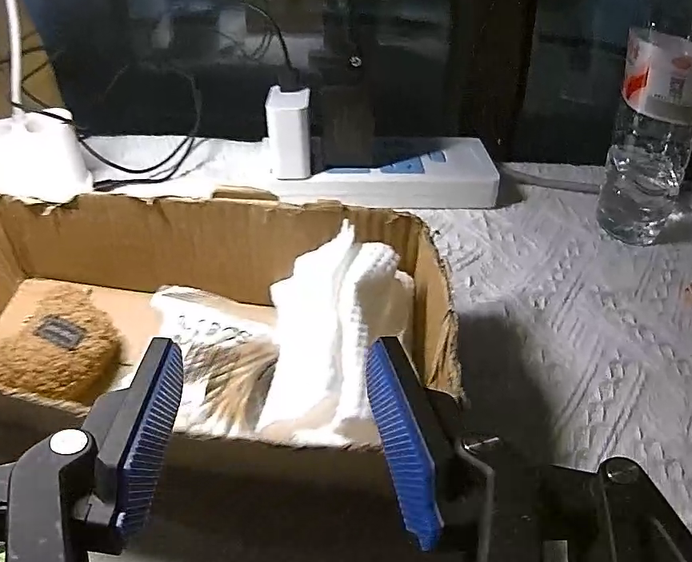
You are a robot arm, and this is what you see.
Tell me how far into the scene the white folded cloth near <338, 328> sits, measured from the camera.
About 0.190 metres
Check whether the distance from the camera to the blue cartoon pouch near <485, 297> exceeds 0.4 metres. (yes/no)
Not in view
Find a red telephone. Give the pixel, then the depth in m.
Not in this picture
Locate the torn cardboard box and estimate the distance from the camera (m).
<122, 233>, 0.259 metres
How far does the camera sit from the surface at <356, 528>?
About 0.194 metres
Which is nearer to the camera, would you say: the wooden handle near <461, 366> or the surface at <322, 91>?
Not in view
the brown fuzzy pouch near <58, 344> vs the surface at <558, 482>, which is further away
The brown fuzzy pouch near <58, 344>
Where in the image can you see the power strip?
<386, 177>
